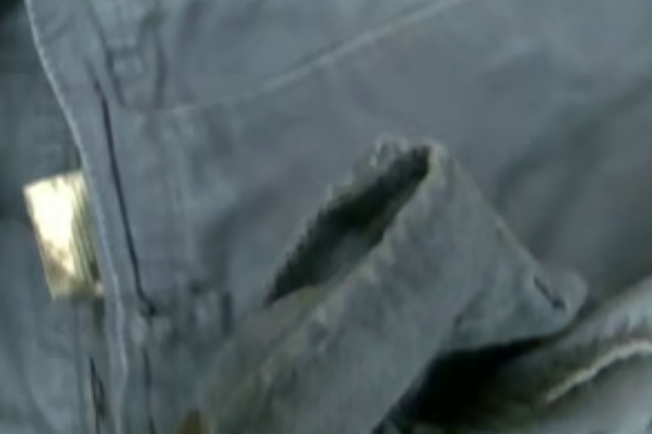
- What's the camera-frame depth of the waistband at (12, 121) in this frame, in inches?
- The waistband at (12, 121) sits about 9.4 inches away.
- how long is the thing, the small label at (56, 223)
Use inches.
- My estimate is 1.6 inches.
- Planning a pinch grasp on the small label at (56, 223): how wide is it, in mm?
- Around 18 millimetres across.
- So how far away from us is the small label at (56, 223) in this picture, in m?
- Approximately 0.236 metres.
